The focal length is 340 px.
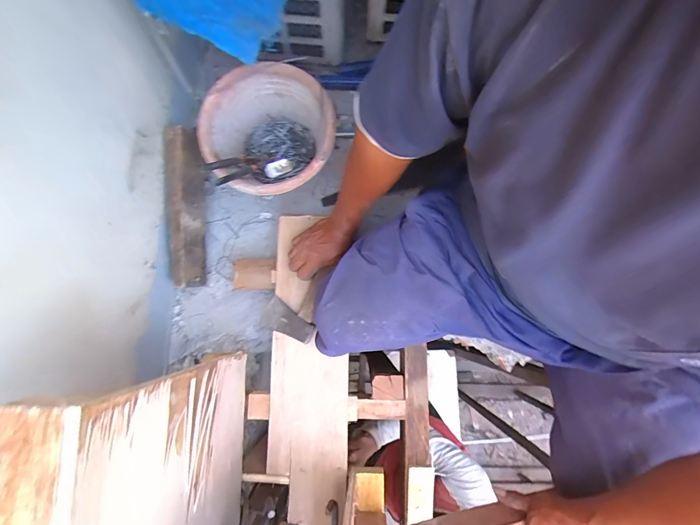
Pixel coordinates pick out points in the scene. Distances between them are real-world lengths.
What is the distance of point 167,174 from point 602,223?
71.4cm

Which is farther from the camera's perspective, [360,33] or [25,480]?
[360,33]

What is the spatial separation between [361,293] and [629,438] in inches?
15.48

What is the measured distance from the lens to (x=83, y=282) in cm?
52.6

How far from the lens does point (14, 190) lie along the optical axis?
424 mm

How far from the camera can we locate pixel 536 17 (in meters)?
0.186

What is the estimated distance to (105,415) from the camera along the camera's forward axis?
0.289 m

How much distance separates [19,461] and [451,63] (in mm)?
439

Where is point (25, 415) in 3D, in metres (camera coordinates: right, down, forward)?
(-0.252, 0.118, 0.266)

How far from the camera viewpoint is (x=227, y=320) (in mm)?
744

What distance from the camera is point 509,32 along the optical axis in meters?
0.203

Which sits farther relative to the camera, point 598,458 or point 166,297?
point 166,297

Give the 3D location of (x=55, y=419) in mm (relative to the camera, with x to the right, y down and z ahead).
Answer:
(-229, 122, 266)

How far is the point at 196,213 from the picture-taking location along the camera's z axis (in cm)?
70.4

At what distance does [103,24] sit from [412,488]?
971 millimetres

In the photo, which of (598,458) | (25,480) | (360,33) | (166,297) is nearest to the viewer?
(25,480)

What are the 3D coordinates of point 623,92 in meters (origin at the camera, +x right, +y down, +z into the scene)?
(0.139, -0.087, 0.174)

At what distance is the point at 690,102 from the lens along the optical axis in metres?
0.157

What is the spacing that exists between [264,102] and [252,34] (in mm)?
149

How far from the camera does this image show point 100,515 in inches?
11.22

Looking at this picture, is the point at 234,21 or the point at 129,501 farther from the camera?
the point at 234,21

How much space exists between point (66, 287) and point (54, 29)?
0.405 metres

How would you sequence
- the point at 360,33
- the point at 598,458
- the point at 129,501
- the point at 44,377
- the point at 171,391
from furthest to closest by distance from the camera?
the point at 360,33 → the point at 44,377 → the point at 598,458 → the point at 171,391 → the point at 129,501
